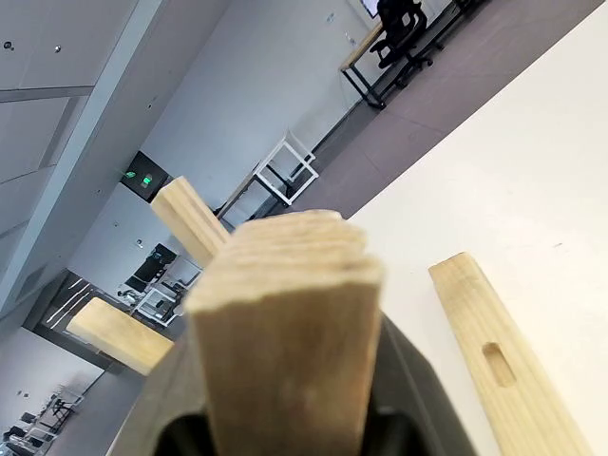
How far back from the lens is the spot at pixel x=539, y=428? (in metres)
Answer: 0.152 metres
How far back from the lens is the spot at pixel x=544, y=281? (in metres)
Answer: 0.209 metres
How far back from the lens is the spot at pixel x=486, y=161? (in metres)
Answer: 0.337 metres
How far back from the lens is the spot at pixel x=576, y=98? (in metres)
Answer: 0.287 metres
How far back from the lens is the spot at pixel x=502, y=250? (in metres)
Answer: 0.251 metres
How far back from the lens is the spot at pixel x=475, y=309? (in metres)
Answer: 0.222 metres
